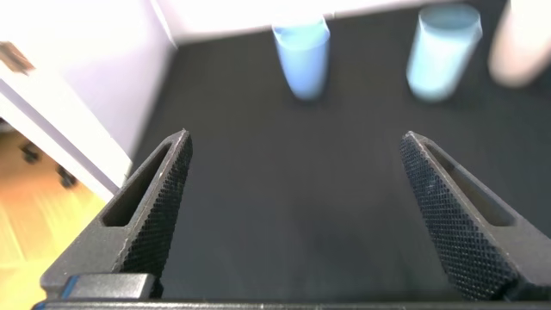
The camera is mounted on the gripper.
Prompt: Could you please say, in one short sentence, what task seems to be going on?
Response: The robot seems to be getting ready to pick up or move cups on a dark surface.

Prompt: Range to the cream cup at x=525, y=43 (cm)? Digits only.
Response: 36.3

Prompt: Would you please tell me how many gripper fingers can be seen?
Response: Two gripper fingers

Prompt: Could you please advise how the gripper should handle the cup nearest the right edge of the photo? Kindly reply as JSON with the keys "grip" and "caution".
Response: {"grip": "close the fingers gently around the sides of the cup", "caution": "avoid squeezing hard or tipping it over"}

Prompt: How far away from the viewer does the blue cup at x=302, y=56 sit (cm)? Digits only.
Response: 40.2

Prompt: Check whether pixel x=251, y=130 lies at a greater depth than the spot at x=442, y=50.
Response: Yep.

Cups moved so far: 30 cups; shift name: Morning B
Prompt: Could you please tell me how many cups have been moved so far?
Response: 30 cups

